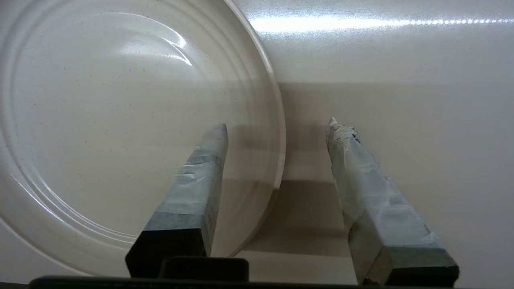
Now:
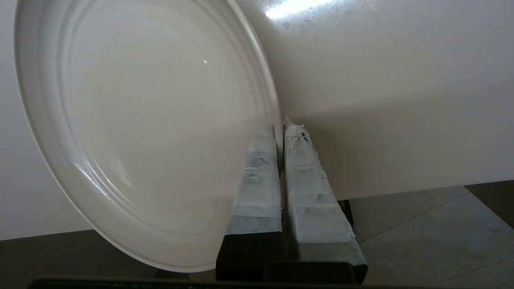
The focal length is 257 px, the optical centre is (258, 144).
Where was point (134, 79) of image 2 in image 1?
[116, 160]
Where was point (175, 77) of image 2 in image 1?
[166, 173]
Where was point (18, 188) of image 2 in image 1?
out of view
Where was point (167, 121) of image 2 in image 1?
[144, 209]
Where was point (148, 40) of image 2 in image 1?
[145, 131]
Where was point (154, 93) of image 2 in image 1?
[137, 180]
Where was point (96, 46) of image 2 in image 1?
[78, 115]
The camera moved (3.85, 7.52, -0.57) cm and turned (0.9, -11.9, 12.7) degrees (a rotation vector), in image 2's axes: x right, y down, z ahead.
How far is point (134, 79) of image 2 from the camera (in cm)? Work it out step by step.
Match in image 1: (116, 160)
Lens distortion: small
With the camera's turn undone = (116, 160) rotated by (-0.9, 11.9, -12.7) degrees = (185, 185)
Disparity in y = 185 - 79 = 106 px
Pixels from centre = 185 - 144 = 41 px
Depth = (focal length * move down - pixels from centre * move ahead) / disparity = (257 * 7.52 - 41 * (-0.57)) / 106 = (1932.64 - (-23.37)) / 106 = 1956.01 / 106 = 18.5 cm
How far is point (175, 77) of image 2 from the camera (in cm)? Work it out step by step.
Match in image 1: (166, 173)
Lens distortion: small
With the camera's turn undone = (166, 173) rotated by (-0.9, 11.9, -12.7) degrees = (231, 189)
Disparity in y = 189 - 77 = 112 px
Pixels from centre = 189 - 144 = 45 px
Depth = (focal length * move down - pixels from centre * move ahead) / disparity = (257 * 7.52 - 45 * (-0.57)) / 112 = (1932.64 - (-25.65)) / 112 = 1958.29 / 112 = 17.5 cm
